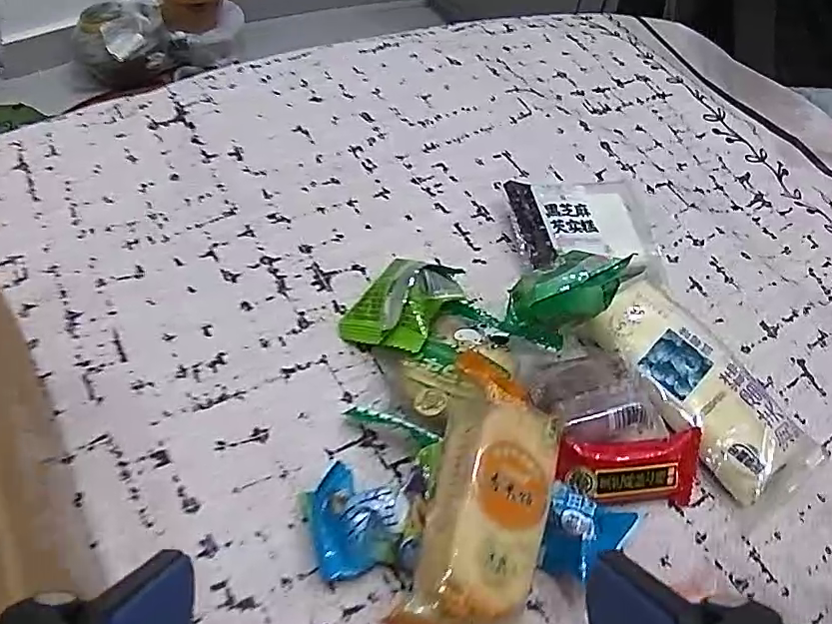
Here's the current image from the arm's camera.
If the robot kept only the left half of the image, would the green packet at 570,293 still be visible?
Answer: no
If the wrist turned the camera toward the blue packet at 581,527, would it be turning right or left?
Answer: right
